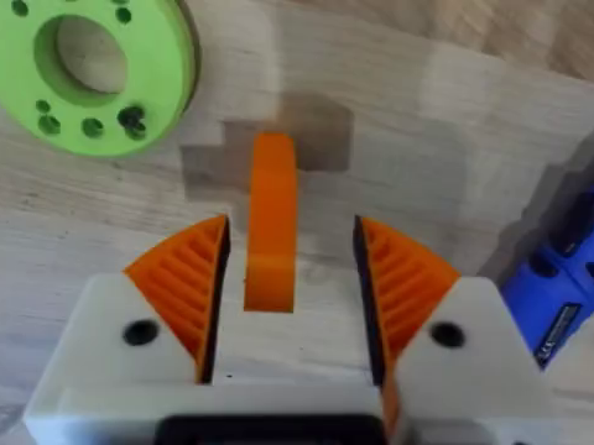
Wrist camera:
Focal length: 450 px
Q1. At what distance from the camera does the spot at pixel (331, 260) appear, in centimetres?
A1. Somewhere near 27.5 centimetres.

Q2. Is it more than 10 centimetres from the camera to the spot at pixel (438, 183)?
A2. Yes.

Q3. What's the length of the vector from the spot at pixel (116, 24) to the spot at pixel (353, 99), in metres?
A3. Around 0.110 metres, point to point.

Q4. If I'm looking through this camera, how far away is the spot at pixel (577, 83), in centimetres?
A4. That's 22.1 centimetres.

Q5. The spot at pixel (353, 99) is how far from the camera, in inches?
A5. Around 8.7 inches.

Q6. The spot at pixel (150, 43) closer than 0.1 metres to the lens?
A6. No.

